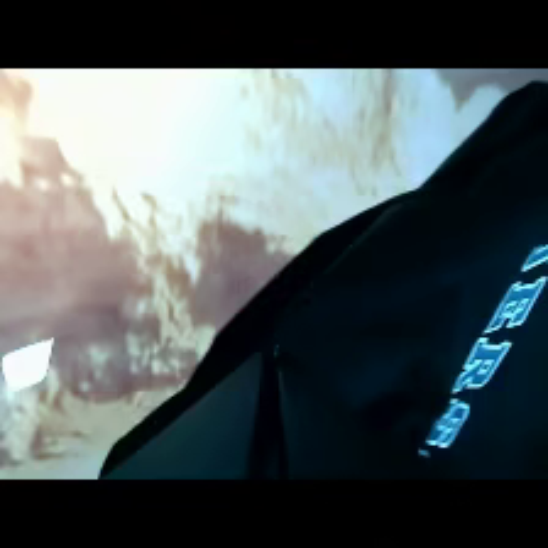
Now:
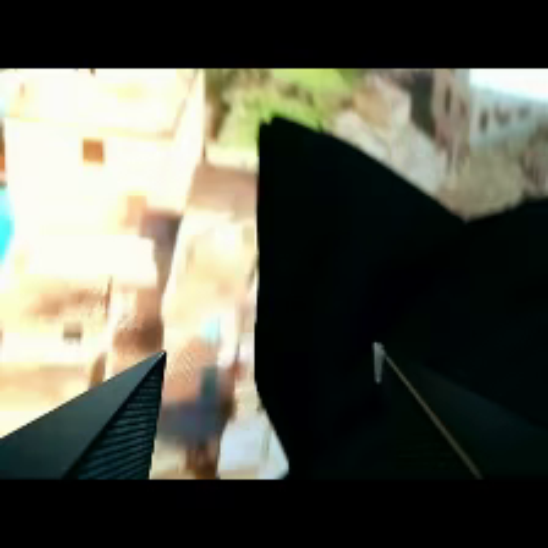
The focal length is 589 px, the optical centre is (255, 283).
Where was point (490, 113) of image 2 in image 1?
out of view
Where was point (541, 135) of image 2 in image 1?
out of view
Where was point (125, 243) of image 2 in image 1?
out of view
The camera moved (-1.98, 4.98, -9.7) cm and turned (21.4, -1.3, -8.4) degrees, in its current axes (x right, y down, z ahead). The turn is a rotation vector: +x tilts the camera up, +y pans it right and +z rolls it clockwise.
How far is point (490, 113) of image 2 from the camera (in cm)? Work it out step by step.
Match in image 1: out of view, so can't triangulate
Depth by eye ≈ 28.9 cm
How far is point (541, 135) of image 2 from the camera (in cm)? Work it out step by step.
Match in image 1: out of view, so can't triangulate
Depth by eye ≈ 30.8 cm
